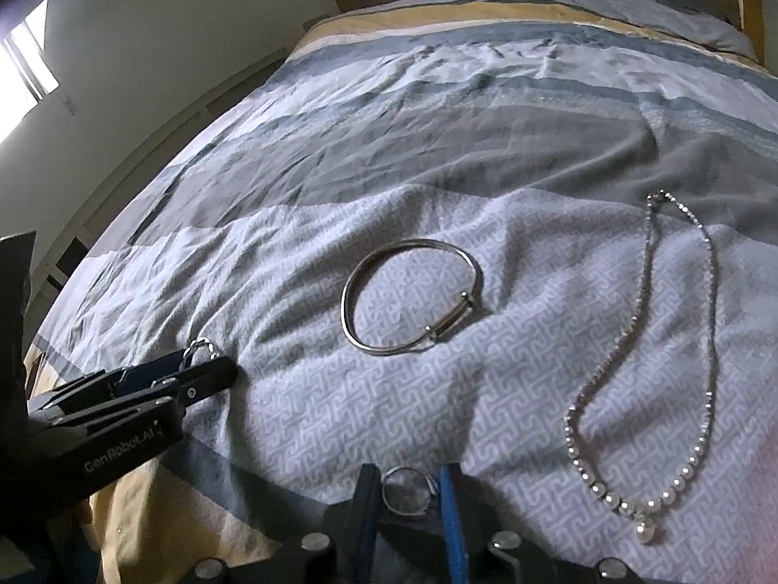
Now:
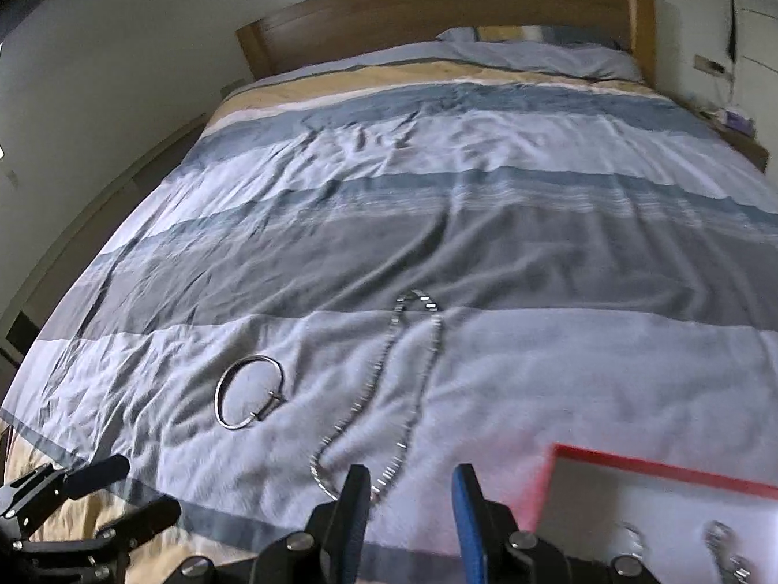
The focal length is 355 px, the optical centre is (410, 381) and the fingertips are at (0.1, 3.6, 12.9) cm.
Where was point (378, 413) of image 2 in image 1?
[658, 351]
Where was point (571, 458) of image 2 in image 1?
out of view
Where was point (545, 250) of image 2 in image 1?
[775, 191]
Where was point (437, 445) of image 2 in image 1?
[752, 412]
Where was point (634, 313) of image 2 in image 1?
out of view
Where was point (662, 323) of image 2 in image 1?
out of view
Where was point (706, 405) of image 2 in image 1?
out of view
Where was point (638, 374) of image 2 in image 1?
out of view
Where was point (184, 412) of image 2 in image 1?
[279, 322]
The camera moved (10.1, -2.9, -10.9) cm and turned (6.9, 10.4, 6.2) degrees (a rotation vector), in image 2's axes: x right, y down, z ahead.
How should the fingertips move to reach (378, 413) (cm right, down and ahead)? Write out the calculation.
Same point in image 1: (658, 351)
Lens distortion: too large to triangulate
Depth: about 24.4 cm
Right of the camera = (x - centre x) * depth / focal length = (378 - 410) * 24.4 / 355 = -2.2 cm
Down from the camera = (y - centre y) * depth / focal length = (413 - 381) * 24.4 / 355 = 2.2 cm
From the fingertips = (right, down, depth) - fingertips = (-2.2, 2.2, 24.4) - (0.1, 3.6, 12.9) = (-2.3, -1.4, 11.5) cm
Between the fingers? no
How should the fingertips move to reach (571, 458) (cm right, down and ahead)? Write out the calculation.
Same point in image 1: out of view, so can't triangulate
Depth: about 17.6 cm
Right of the camera: about 8.7 cm
Down from the camera: about 4.2 cm
From the fingertips = (right, down, depth) - fingertips = (8.7, 4.2, 17.6) - (0.1, 3.6, 12.9) = (8.6, 0.6, 4.7) cm
Between the fingers? no
